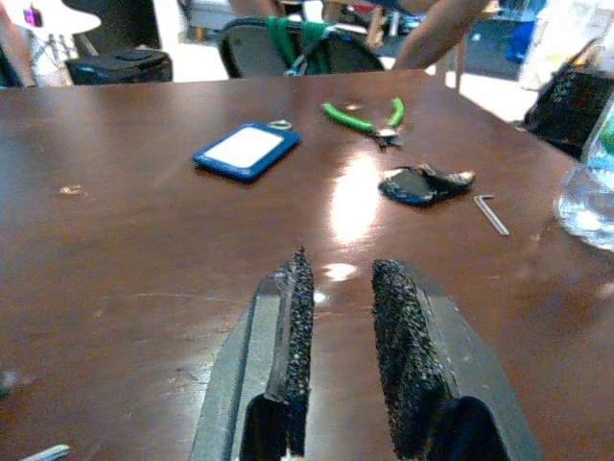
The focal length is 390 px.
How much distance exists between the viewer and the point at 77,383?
0.546 feet

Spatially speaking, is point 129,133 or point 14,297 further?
point 129,133

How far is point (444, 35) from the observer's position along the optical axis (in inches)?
33.23

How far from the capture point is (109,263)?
233mm

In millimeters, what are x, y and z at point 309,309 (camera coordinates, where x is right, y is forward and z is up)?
(0, 84, -18)

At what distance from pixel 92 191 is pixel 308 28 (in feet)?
1.890

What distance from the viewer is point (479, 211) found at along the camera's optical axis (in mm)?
287

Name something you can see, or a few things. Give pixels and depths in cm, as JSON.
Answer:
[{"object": "seated person", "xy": [452, 24], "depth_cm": 82.6}]

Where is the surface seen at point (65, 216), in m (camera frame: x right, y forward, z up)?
(-0.172, 0.274, 0.006)

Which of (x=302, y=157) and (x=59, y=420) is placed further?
(x=302, y=157)

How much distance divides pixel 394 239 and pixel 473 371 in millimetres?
192

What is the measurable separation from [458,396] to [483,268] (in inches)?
7.39

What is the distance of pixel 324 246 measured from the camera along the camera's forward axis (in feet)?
0.825

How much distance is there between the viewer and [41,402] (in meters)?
0.159

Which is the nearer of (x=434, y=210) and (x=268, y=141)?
(x=434, y=210)

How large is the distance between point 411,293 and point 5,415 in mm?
171

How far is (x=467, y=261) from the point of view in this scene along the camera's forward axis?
240 millimetres

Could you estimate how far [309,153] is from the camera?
0.372m
